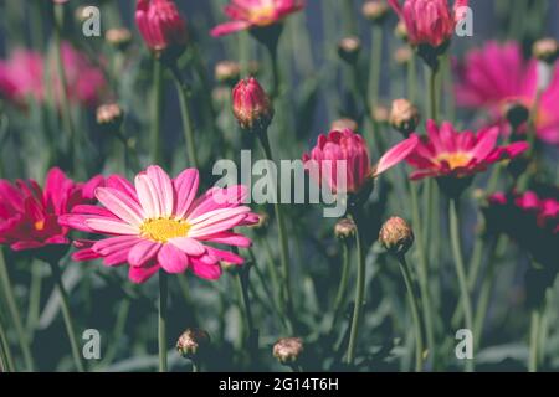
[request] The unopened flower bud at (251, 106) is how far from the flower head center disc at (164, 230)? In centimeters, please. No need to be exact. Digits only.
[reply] 4
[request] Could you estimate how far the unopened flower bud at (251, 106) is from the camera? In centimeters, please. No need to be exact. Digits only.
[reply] 41
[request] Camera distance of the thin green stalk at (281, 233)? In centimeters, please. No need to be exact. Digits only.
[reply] 42
